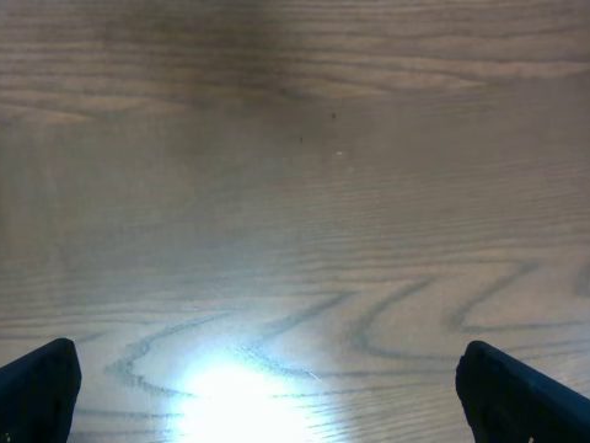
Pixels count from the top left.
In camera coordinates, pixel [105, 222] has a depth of 32.7 cm.
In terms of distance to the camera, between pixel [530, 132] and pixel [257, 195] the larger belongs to pixel [530, 132].
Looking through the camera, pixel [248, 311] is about 34.8 cm away.
